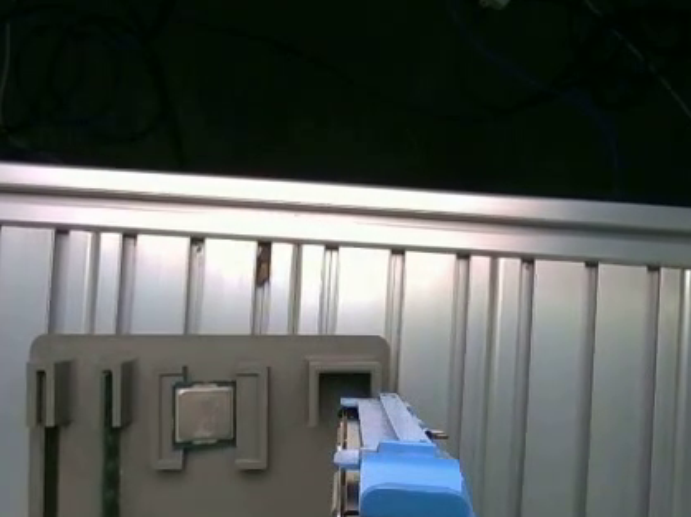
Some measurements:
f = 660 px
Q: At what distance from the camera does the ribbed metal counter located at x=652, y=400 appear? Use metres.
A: approximately 0.402 metres
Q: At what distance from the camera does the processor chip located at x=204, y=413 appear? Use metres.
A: approximately 0.370 metres
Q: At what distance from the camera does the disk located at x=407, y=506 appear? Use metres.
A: approximately 0.113 metres
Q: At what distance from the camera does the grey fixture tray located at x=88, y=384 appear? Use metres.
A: approximately 0.373 metres
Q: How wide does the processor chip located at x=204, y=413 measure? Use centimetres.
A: approximately 3.3 centimetres
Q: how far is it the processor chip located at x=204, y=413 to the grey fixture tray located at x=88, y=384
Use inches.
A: approximately 2.7 inches
